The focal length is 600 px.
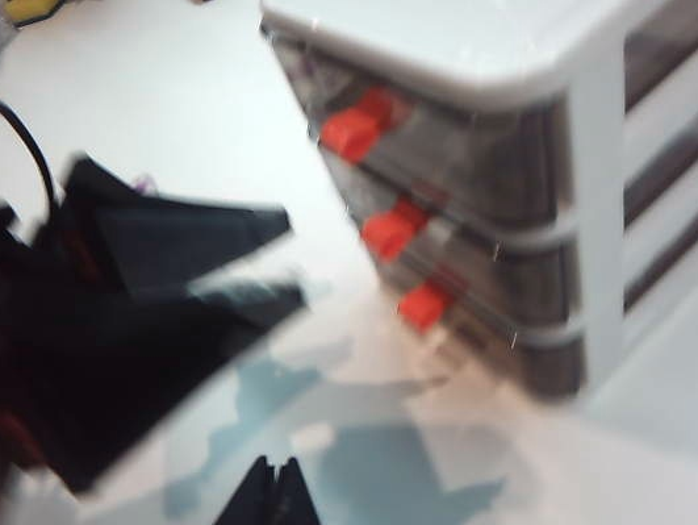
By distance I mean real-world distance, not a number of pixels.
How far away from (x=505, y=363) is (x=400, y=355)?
0.051 meters

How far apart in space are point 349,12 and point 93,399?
141 millimetres

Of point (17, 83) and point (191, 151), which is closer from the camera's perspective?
point (191, 151)

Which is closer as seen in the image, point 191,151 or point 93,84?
point 191,151

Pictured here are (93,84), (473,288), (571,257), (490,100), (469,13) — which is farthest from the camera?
(93,84)

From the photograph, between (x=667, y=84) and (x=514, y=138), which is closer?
(x=514, y=138)

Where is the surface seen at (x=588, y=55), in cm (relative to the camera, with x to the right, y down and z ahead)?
(5.8, -5.0, 14.5)

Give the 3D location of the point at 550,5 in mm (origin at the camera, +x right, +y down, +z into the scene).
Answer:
(52, -66, 155)

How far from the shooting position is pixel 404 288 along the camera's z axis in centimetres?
31.1

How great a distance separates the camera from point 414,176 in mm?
212

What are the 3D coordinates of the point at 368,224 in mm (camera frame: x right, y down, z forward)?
(8, -15, 241)

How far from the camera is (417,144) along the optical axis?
19.5 centimetres

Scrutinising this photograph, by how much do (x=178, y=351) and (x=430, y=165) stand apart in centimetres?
10.0

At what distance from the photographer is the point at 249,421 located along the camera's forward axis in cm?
29.5

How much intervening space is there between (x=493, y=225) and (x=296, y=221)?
0.211 m

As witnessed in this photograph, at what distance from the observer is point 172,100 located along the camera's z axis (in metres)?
0.549

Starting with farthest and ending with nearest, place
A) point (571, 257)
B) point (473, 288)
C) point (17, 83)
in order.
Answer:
point (17, 83) > point (473, 288) > point (571, 257)

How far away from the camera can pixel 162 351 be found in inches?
6.90

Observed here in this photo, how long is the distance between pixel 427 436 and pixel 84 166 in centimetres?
17.7

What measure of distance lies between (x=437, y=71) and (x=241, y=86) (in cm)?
40.1

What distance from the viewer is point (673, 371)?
24.8cm

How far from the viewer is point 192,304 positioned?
177 mm

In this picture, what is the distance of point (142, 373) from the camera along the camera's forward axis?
17.4cm
